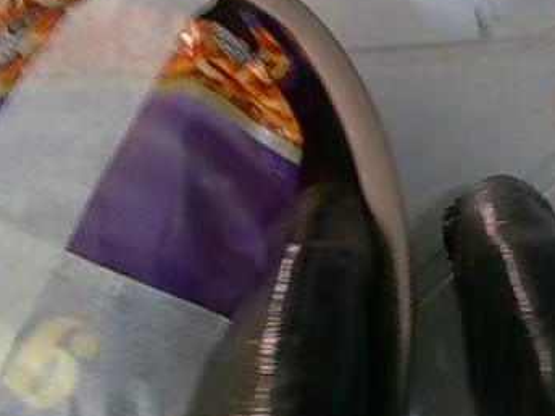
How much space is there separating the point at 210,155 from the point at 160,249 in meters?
0.02

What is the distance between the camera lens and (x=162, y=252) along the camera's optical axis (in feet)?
0.36

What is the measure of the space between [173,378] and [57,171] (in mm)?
44

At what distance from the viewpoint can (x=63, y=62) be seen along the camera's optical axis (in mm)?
132

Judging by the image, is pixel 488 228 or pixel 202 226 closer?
pixel 488 228

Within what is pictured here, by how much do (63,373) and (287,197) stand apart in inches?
1.76

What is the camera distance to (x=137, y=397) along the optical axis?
0.10 meters

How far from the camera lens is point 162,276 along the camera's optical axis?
110 mm

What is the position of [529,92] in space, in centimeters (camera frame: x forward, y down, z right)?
(10.4, -1.9, 4.2)

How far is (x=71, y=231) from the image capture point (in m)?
0.12

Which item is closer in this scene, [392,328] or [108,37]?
[392,328]

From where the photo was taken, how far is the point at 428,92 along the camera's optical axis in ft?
0.38

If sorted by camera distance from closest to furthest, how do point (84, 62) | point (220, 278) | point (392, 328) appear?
point (392, 328)
point (220, 278)
point (84, 62)

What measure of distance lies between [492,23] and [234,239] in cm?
5.9

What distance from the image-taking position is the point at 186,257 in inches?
4.34

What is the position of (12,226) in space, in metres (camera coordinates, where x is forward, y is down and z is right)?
(0.123, 0.003, -0.046)

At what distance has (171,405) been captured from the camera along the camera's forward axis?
104 mm

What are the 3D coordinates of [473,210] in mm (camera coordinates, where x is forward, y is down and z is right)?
(91, 0, 28)

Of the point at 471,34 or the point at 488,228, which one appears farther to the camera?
the point at 471,34

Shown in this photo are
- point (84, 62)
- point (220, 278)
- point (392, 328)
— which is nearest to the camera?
point (392, 328)

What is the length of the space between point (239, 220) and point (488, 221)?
42mm

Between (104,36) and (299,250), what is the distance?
0.238ft

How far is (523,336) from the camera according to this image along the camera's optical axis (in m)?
0.07
